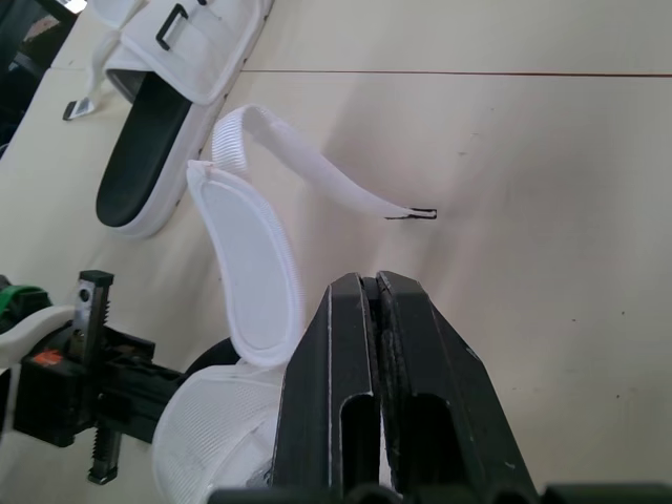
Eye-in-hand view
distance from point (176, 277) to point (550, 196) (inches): 9.1
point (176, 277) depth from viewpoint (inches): 11.0
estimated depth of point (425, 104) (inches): 8.3
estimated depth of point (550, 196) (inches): 6.4
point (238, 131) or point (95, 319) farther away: point (95, 319)
